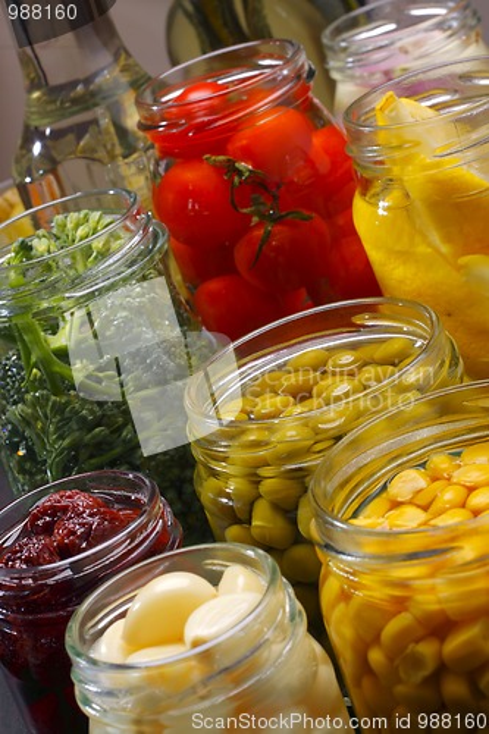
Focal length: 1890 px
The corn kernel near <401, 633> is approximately 0.3 inches in width.
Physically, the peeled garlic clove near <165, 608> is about 1.0 inches in length.
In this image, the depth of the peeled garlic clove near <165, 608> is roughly 19.3 inches.
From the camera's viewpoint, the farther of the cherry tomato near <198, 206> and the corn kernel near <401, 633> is the cherry tomato.
